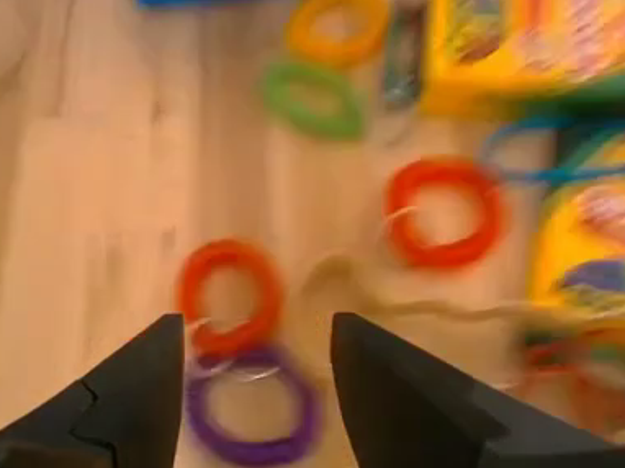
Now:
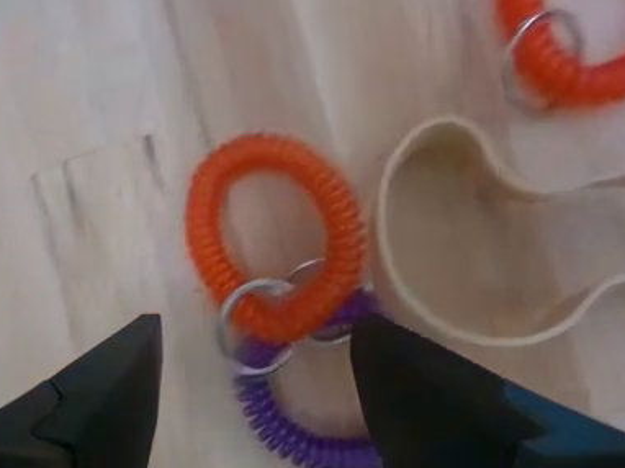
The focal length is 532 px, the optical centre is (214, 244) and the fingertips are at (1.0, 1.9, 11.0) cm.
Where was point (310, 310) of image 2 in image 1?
[242, 342]
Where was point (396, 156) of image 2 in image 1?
[312, 267]
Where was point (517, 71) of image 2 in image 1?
[389, 239]
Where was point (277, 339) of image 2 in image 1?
[219, 358]
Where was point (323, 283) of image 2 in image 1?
[253, 329]
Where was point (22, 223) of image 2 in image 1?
[75, 263]
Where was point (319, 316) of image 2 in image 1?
[248, 346]
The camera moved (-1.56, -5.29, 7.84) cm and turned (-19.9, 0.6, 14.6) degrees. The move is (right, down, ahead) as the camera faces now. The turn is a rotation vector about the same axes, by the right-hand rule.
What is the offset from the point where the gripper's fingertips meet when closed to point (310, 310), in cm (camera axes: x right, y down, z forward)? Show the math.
In image 1: (242, 342)
Lens distortion: small
Without the rotation = (242, 342) rotated by (19.9, -0.6, -14.6) degrees = (237, 148)
Disparity in y = 148 - 310 = -162 px
Pixels from centre = 148 - 244 = -96 px
Depth = (focal length * move down - pixels from centre * move ahead) / disparity = (532 * (-5.29) - (-96) * 7.84) / (-162) = (-2814.28 - (-752.64)) / (-162) = -2061.64 / (-162) = 12.7 cm
Right of the camera = (x - centre x) * depth / focal length = (310 - 214) * 12.7 / 532 = 2.3 cm
Down from the camera = (y - centre y) * depth / focal length = (310 - 244) * 12.7 / 532 = 1.6 cm
Offset = (right, down, depth) - fingertips = (2.3, 1.6, 12.7) - (1.0, 1.9, 11.0) = (1.3, -0.3, 1.7) cm
Between the fingers? no
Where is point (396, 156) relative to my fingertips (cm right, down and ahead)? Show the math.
In image 1: (312, 267)
Lens distortion: small
Without the rotation = (312, 267) rotated by (19.9, -0.6, -14.6) degrees = (290, 52)
Disparity in x = 290 - 396 = -106 px
Pixels from centre = 290 - 214 = 76 px
Depth = (focal length * move right - pixels from centre * move ahead) / disparity = (532 * (-1.56) - 76 * 7.84) / (-106) = (-829.92 - 595.84) / (-106) = -1425.76 / (-106) = 13.5 cm
Right of the camera = (x - centre x) * depth / focal length = (396 - 214) * 13.5 / 532 = 4.6 cm
Down from the camera = (y - centre y) * depth / focal length = (156 - 244) * 13.5 / 532 = -2.2 cm
Offset = (right, down, depth) - fingertips = (4.6, -2.2, 13.5) - (1.0, 1.9, 11.0) = (3.6, -4.1, 2.5) cm
Between the fingers? no
